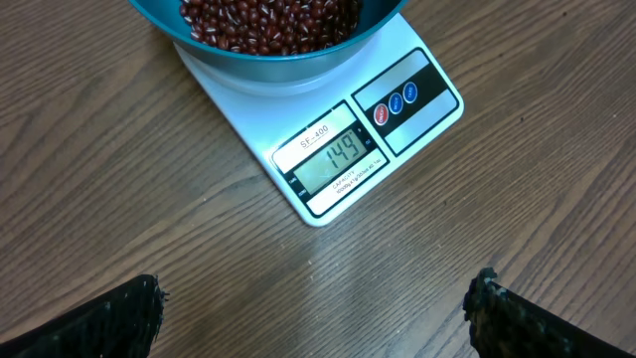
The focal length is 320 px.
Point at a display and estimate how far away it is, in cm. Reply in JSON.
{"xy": [345, 149], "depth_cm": 22.8}
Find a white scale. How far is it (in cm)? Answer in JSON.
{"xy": [332, 128], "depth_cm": 22.7}
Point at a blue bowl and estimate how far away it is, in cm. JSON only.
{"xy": [263, 69], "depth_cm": 15.8}
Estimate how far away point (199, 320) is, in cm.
21.7
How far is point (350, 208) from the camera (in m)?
0.240
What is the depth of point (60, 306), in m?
0.210
